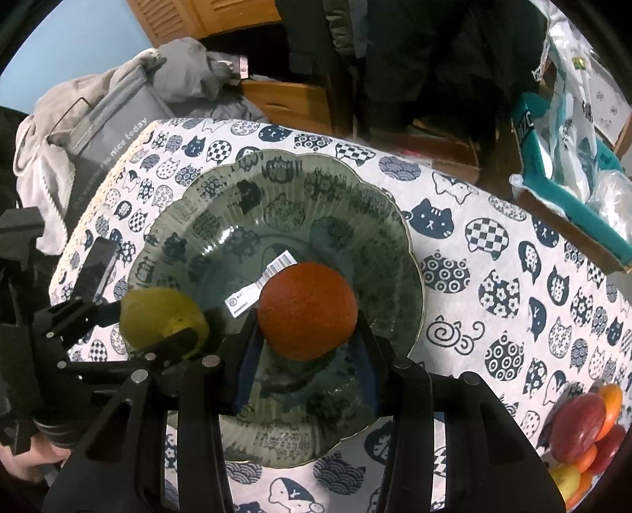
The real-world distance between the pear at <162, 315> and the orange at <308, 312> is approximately 11.9 centimeters.
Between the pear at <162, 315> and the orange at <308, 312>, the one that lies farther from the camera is the pear.
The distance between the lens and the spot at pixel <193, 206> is 23.4 centimeters.
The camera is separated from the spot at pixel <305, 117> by 65.3 centimeters.
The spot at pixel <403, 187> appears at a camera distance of 19.8 centimeters.
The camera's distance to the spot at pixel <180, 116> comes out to 55.5 centimeters.
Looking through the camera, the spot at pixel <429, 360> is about 14.2 centimeters away.
